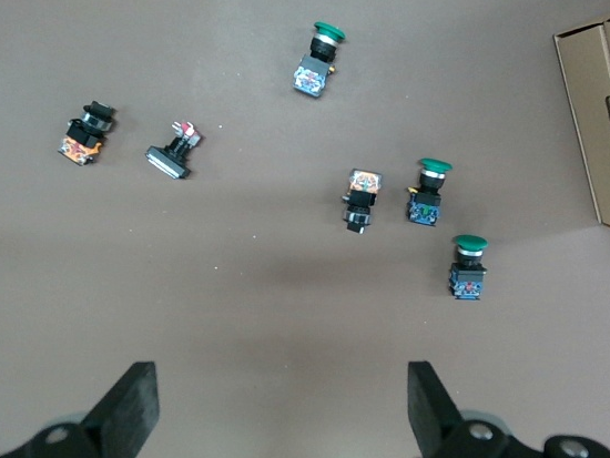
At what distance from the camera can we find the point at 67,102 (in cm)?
52.9

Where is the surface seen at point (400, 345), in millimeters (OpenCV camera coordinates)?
(132, 160, 592)

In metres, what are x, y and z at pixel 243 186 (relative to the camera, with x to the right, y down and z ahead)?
(-0.078, -0.054, 0.547)

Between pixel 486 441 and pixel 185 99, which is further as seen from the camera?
pixel 185 99

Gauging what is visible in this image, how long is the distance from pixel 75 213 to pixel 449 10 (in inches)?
20.85

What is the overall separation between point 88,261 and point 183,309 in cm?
14.3

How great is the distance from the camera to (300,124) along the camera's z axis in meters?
0.527

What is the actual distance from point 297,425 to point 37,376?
385 mm

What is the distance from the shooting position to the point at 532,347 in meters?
0.586

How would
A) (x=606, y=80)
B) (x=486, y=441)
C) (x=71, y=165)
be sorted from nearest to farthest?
(x=486, y=441)
(x=606, y=80)
(x=71, y=165)

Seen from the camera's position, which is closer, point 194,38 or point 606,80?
point 606,80

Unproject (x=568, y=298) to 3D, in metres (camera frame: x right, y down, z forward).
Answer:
(0.352, 0.093, 0.568)

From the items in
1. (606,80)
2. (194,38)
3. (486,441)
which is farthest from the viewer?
(194,38)

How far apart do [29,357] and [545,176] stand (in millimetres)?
745

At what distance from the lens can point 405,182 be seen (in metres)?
0.539

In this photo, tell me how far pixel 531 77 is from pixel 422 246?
24.3cm

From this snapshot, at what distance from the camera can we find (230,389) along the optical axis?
0.618 m

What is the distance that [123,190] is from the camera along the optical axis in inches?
21.78

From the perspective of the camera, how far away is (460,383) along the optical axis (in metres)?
0.603

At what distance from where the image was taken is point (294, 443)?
636 millimetres

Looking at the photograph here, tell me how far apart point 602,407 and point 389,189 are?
44.3 centimetres

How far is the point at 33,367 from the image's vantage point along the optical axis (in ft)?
2.035

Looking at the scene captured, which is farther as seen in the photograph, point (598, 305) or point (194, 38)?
point (598, 305)
